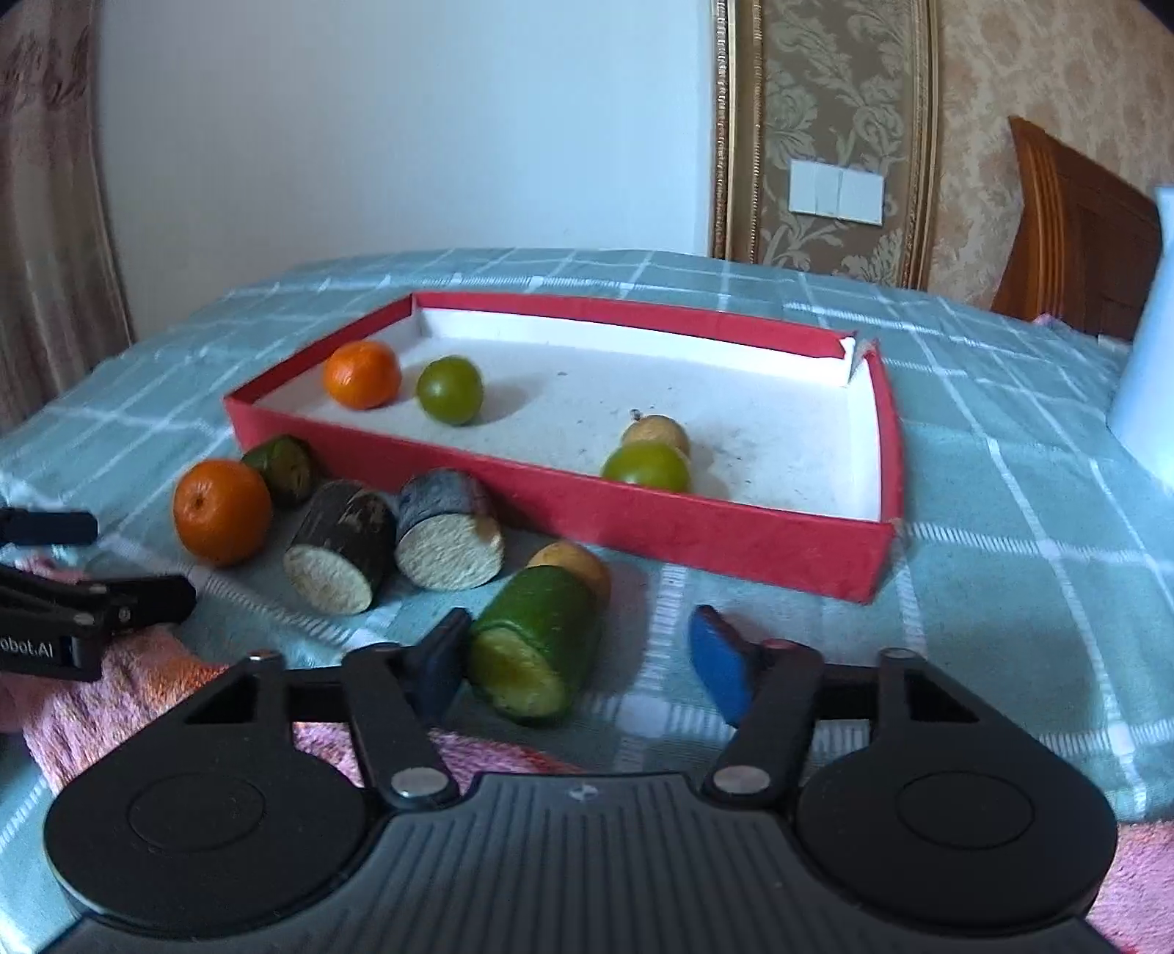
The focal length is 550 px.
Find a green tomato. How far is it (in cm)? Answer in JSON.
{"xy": [450, 390], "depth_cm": 25.6}
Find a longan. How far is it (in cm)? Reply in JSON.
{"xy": [577, 561], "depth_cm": 16.1}
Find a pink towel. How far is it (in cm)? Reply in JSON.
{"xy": [132, 682], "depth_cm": 11.6}
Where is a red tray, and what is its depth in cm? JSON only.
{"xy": [682, 525], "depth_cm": 17.4}
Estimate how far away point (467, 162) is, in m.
0.78
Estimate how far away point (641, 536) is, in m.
0.18
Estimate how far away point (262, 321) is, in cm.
47.6
